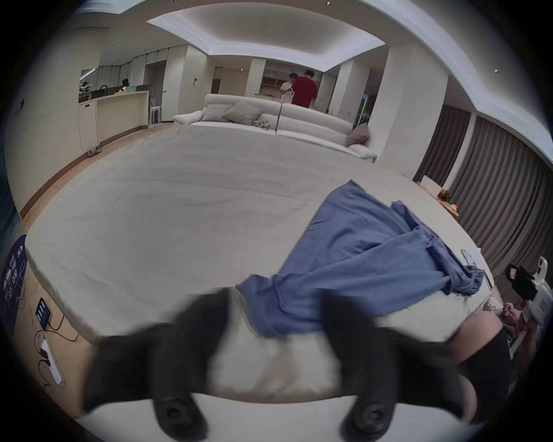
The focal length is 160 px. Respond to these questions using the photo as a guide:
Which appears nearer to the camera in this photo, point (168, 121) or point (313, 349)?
point (313, 349)

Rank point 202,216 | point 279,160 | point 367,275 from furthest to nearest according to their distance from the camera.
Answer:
point 279,160, point 202,216, point 367,275

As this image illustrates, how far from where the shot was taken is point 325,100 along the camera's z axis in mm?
4412

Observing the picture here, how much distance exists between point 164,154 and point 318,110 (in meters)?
5.87

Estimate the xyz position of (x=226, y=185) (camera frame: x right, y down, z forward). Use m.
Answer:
(-0.109, -0.077, 0.335)

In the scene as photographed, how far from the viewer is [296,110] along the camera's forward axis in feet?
6.66

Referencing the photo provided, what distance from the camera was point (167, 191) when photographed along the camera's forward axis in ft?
0.92

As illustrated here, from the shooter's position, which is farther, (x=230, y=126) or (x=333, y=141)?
(x=333, y=141)

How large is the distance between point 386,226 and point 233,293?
0.37 metres

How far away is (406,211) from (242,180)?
474mm

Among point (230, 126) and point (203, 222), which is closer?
point (203, 222)

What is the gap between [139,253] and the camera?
167 mm

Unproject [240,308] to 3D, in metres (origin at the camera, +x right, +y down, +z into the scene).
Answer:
(-0.039, 0.094, 0.158)

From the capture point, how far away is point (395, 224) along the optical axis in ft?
1.13

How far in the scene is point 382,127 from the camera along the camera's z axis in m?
1.65

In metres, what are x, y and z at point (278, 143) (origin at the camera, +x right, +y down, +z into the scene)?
(0.011, -0.391, 0.753)

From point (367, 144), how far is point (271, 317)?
2.59 metres

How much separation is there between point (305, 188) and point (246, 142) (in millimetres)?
412

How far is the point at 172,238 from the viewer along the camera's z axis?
203 mm

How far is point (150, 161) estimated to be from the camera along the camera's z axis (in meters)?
0.37

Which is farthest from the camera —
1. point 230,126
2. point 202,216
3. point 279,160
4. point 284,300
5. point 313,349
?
point 230,126

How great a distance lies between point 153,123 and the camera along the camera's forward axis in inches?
126.12

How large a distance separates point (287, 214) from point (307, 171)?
0.25 metres
